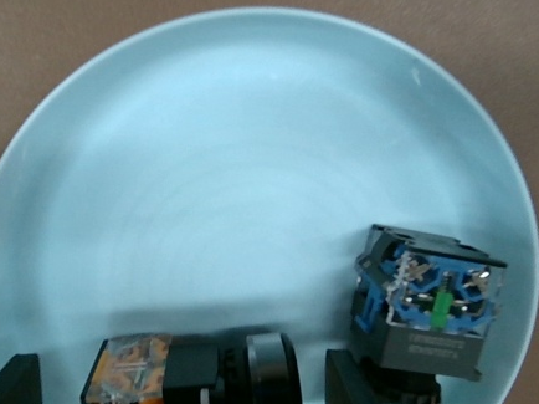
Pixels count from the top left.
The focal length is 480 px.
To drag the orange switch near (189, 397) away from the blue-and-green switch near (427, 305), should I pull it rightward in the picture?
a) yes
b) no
b)

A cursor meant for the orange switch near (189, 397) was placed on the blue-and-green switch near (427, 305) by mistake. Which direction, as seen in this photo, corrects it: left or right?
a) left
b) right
a)

